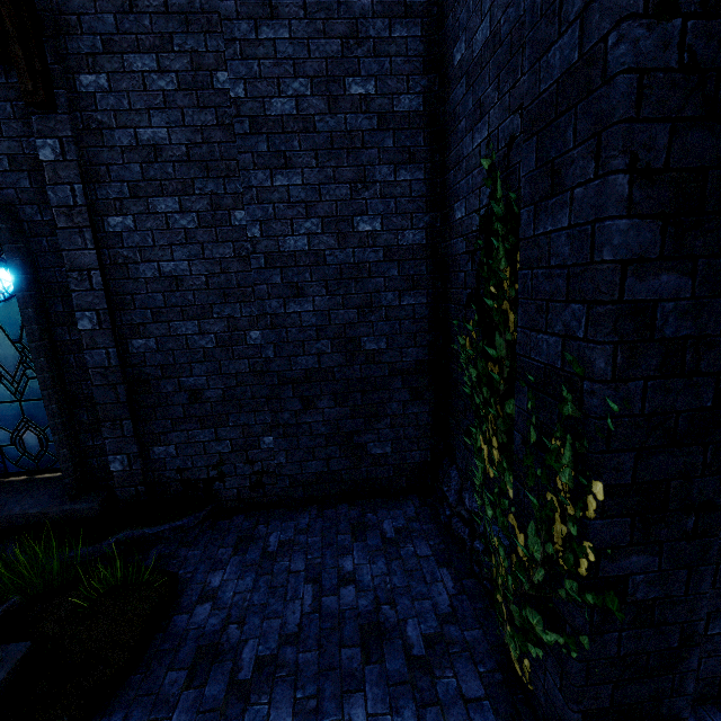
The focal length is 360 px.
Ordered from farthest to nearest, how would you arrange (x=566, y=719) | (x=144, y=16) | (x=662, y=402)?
(x=144, y=16), (x=566, y=719), (x=662, y=402)

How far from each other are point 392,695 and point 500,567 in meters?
1.33

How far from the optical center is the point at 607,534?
6.27 feet

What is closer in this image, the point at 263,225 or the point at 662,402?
the point at 662,402

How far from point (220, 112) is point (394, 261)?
2697 mm

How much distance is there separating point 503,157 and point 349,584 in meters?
4.43

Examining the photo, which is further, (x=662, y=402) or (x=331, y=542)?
(x=331, y=542)

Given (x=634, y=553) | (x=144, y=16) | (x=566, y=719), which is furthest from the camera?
(x=144, y=16)

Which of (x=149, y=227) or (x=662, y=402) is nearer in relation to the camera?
(x=662, y=402)

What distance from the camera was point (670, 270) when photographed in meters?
1.64

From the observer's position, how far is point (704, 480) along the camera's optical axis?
189cm

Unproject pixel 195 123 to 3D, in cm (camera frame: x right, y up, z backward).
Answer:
(-193, 278, -423)

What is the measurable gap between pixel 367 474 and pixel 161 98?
542 cm

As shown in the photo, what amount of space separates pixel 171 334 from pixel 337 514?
131 inches

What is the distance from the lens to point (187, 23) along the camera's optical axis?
13.2 ft

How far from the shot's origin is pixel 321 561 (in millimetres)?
4262

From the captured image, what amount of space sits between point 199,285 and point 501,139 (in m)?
3.71

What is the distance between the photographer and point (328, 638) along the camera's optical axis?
131 inches

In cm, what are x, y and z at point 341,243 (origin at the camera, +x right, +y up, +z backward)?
(-24, 150, -464)

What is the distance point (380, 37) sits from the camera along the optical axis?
421 cm

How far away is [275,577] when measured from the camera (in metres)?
4.07

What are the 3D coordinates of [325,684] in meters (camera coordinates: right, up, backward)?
(-0.29, -2.65, -2.95)

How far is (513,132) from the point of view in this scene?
9.29 feet
